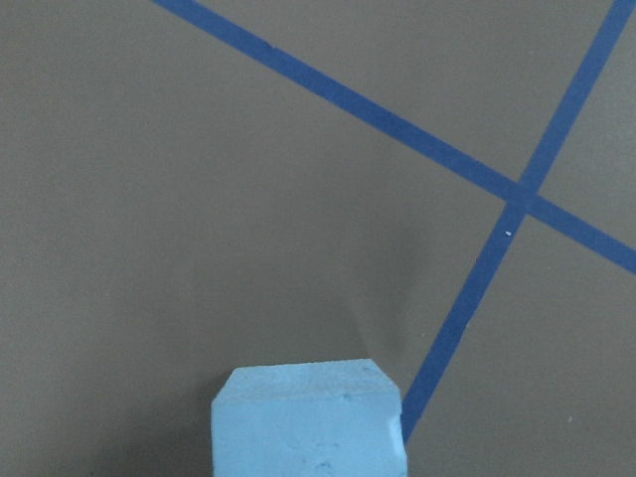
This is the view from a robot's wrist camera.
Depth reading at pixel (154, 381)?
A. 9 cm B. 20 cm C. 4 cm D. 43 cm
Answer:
B.
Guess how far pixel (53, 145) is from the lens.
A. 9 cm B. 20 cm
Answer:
B.
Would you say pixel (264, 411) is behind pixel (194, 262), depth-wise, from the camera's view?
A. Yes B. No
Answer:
B.
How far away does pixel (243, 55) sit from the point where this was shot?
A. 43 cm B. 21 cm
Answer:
B.
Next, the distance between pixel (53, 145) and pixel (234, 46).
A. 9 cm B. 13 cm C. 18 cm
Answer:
A.
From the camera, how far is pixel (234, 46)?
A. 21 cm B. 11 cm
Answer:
A.
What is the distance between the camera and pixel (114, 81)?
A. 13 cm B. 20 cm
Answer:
B.
